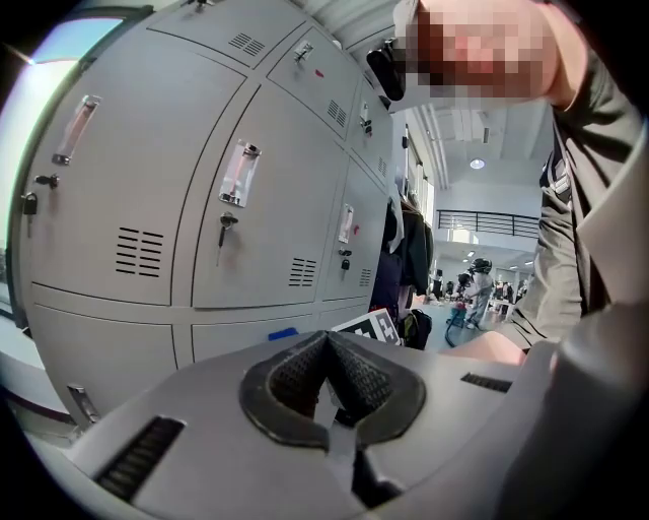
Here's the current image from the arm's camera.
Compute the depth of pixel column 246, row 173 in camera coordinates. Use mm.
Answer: 217
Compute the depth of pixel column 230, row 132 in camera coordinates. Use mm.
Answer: 183
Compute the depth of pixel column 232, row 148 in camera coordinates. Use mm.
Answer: 192
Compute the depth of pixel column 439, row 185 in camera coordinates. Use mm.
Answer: 4911
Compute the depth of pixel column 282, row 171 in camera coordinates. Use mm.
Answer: 263
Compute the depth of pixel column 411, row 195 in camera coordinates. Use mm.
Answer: 3352
